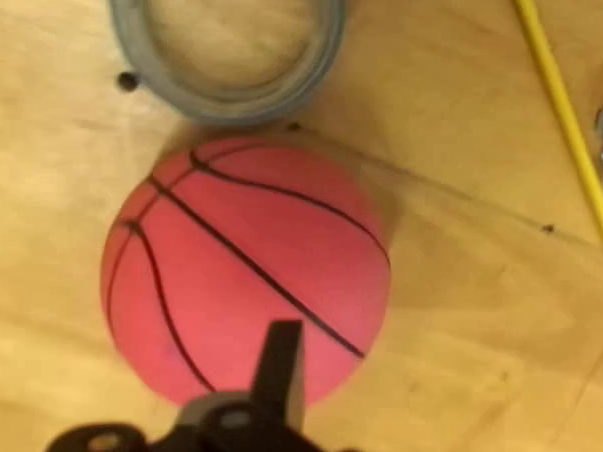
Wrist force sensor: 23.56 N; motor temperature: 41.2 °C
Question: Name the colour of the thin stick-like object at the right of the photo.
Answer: Yellow

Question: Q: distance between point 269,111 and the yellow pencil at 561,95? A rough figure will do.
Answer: 15 centimeters

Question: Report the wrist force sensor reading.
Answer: The wrist force sensor reads 23.56 N.

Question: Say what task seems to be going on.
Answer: Possibly reaching for a ball

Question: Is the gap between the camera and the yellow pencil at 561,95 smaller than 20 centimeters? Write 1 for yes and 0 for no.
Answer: 0

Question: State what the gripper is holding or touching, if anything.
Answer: The gripper doesn't appear to be holding anything, though its dark finger overlaps the ball in view and it's unclear whether they touch.

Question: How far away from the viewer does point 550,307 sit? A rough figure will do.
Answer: 40 centimeters

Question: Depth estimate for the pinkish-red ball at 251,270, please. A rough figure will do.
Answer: 28 centimeters

